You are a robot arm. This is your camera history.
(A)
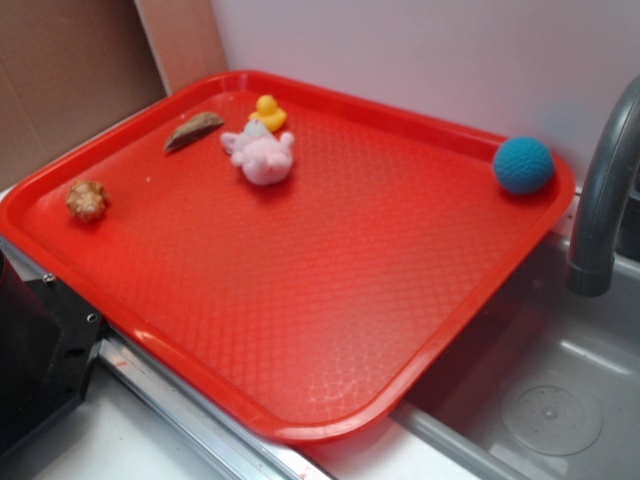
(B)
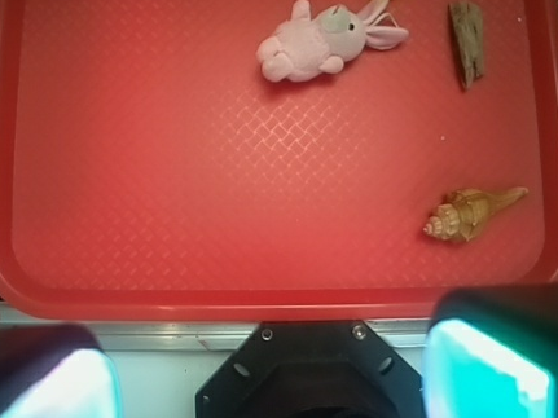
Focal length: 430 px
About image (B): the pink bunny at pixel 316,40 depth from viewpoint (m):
0.271
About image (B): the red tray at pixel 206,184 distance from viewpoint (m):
0.291
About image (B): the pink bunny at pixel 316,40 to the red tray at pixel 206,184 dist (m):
0.119
